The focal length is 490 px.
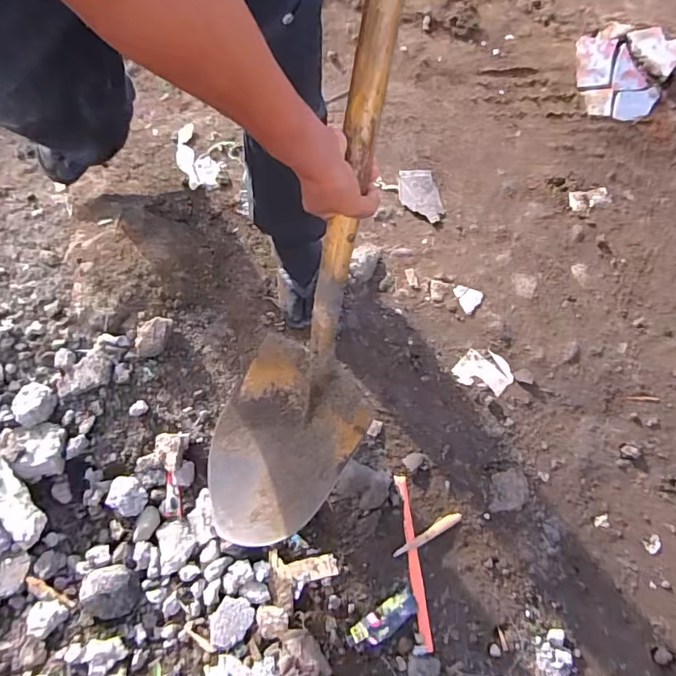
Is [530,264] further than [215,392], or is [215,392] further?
[530,264]

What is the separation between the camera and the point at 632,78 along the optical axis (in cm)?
104.2

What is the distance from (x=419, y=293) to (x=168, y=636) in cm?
70.3

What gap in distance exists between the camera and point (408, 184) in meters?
1.020

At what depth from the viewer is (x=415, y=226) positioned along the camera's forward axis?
3.273ft

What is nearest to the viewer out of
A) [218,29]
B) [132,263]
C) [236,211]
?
[218,29]

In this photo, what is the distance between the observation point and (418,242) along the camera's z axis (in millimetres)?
988

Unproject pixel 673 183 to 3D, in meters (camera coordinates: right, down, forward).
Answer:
(0.703, -0.323, 1.027)

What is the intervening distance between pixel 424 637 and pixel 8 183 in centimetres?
115.5

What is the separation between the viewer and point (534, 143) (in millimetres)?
1039

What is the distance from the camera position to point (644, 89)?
1.025 meters

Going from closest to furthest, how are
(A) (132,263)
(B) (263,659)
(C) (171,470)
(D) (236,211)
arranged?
(B) (263,659) → (C) (171,470) → (A) (132,263) → (D) (236,211)

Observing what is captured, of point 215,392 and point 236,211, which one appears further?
point 236,211

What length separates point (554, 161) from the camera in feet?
3.373

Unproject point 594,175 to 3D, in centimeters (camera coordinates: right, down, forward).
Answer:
(53.3, -33.9, 102.0)

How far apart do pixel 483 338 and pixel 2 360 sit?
0.853 m

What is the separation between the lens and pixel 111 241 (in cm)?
90.7

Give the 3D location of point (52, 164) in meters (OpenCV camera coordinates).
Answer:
(-0.539, -0.328, 0.926)

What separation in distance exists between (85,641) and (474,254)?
0.917 metres

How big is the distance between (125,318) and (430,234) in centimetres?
60.5

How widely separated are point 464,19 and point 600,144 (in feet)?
1.337

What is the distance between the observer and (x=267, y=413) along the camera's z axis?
0.746 metres

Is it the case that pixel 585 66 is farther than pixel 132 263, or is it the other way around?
pixel 585 66
